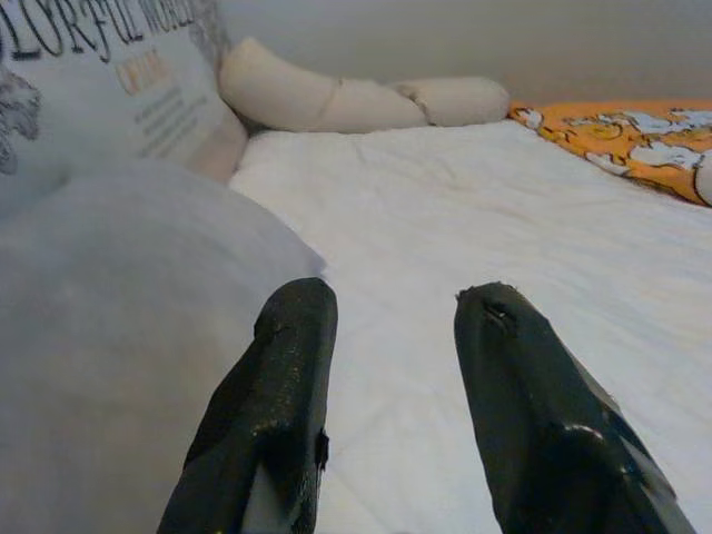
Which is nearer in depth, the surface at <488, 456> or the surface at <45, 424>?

The surface at <488, 456>

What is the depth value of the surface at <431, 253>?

602 mm

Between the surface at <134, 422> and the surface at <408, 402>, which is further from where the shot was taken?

The surface at <408, 402>

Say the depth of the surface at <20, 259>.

233 mm

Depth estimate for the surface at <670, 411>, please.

377 mm

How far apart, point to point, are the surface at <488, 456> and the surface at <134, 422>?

186 mm

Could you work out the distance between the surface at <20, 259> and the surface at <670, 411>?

476 mm

